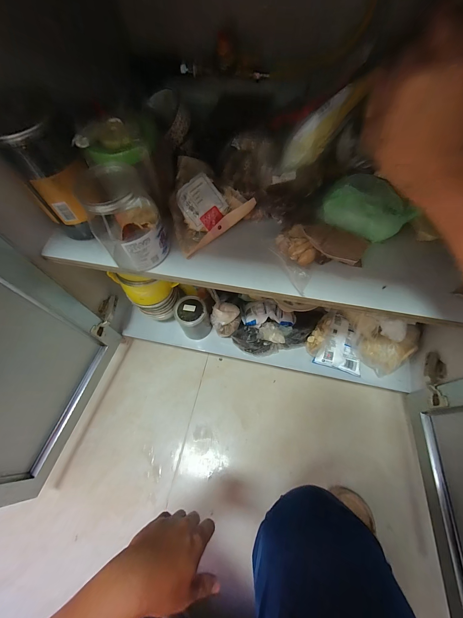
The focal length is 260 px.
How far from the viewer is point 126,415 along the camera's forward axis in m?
0.696

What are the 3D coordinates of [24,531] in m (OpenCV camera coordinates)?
(-0.493, 0.532, 0.612)

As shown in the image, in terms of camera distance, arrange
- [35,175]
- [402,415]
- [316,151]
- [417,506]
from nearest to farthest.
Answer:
1. [35,175]
2. [316,151]
3. [417,506]
4. [402,415]

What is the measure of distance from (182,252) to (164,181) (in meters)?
0.121

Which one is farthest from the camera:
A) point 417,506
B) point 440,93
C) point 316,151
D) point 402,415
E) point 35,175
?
point 402,415

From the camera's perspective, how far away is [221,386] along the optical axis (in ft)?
2.420

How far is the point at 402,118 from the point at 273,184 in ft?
0.715

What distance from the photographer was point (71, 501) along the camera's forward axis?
2.050ft

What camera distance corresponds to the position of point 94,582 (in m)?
0.270

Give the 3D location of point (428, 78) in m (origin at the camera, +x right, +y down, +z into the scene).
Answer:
(0.158, -0.185, 0.205)

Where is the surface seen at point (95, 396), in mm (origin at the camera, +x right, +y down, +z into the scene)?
(-385, 246, 724)

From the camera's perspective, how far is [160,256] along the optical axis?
422 mm

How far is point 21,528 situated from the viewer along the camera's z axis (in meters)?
0.615

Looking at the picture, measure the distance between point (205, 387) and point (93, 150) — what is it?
0.600 meters

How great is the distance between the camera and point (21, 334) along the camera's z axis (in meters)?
0.487

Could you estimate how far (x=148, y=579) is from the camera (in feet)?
0.870

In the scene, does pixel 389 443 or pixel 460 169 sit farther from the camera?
pixel 389 443

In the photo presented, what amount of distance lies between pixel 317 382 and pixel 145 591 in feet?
1.872

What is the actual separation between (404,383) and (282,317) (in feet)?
1.132

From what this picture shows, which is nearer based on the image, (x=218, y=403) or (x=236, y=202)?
(x=236, y=202)

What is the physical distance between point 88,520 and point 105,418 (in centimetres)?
22.0

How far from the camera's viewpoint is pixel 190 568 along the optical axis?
293 millimetres

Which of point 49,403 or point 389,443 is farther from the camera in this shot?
point 389,443
